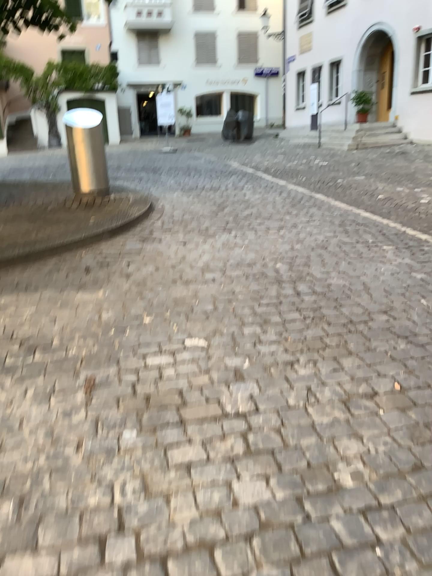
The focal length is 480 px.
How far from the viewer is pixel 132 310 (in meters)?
3.29

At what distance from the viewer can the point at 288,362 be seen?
2664mm

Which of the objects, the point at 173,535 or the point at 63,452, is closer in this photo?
the point at 173,535

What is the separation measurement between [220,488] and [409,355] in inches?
60.8

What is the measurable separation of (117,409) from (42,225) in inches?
123

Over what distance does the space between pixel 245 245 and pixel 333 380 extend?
8.15 feet

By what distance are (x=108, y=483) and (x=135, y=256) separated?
2.80 metres

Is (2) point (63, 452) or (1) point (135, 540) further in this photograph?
(2) point (63, 452)

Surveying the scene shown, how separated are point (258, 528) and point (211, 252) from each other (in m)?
3.17

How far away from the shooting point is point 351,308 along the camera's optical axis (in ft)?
11.2

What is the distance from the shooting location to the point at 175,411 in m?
2.21

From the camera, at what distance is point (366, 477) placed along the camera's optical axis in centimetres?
185

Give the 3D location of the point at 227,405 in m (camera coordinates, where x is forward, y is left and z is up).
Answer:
(2.27, -0.06, -0.59)

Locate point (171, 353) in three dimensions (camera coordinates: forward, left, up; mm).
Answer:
(2738, 252, -410)

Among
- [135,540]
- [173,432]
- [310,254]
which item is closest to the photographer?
[135,540]

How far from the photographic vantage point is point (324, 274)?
405cm

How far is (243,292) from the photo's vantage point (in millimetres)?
3635

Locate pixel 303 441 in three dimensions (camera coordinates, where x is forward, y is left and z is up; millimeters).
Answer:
(2035, -378, -679)

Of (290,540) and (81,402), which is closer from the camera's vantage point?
(290,540)

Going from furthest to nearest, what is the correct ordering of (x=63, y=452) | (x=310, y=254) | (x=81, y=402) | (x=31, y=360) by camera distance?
1. (x=310, y=254)
2. (x=31, y=360)
3. (x=81, y=402)
4. (x=63, y=452)

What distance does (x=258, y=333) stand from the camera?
118 inches

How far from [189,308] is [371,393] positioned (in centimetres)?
140

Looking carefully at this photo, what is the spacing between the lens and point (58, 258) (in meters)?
4.22
